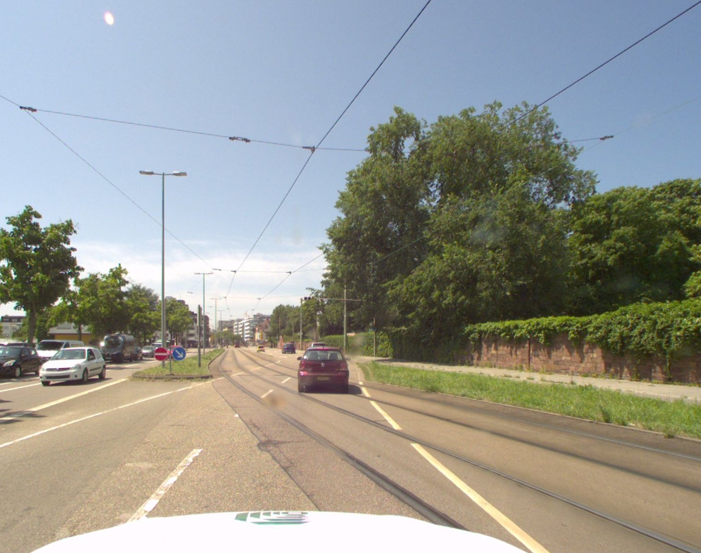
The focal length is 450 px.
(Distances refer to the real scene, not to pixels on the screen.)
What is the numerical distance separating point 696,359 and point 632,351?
1930 millimetres

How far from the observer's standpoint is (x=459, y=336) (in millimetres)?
29194

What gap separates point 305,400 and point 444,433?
16.7ft

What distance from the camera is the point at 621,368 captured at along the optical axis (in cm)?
1839

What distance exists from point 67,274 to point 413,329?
23.8m

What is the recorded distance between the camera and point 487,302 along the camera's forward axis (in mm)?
27891

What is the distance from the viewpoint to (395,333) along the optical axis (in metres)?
35.7

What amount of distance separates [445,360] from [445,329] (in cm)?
218

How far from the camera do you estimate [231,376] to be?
20623mm

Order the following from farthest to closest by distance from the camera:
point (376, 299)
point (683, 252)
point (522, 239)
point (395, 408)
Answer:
point (683, 252)
point (376, 299)
point (522, 239)
point (395, 408)

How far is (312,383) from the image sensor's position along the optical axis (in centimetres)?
1324

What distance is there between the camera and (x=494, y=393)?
12509 mm

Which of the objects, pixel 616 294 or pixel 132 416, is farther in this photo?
pixel 616 294

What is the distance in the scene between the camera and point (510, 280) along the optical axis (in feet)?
97.7

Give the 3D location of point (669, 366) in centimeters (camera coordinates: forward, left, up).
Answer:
(1629, -991, -298)

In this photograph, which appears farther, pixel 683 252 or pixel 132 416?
pixel 683 252

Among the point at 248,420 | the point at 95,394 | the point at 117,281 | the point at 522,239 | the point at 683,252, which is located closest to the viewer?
the point at 248,420

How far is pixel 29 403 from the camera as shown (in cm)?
965

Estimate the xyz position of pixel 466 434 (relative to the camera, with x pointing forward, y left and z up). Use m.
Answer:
(7.50, -1.81, -2.56)

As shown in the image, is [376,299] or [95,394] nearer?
[95,394]

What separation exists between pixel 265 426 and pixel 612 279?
6427 centimetres

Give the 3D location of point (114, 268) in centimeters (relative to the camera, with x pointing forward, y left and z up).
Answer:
(4234, 2396, 96)

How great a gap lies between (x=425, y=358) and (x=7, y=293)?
29.4 metres
